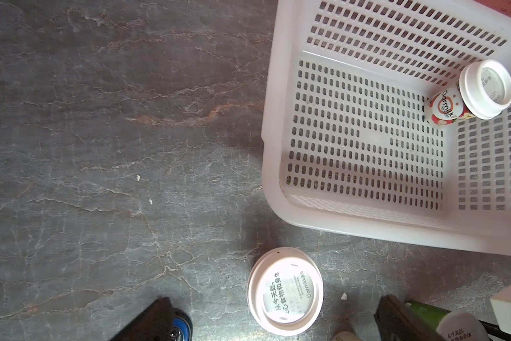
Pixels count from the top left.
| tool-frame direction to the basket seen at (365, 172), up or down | down |
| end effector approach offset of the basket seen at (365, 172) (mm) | 218 |
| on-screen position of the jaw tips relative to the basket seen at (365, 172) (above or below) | below |
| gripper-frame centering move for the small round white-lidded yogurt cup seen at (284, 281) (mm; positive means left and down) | (-9, 81) |
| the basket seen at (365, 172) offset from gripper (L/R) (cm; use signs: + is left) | -12.9 |
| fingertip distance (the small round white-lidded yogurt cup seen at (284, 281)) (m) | 0.115 |
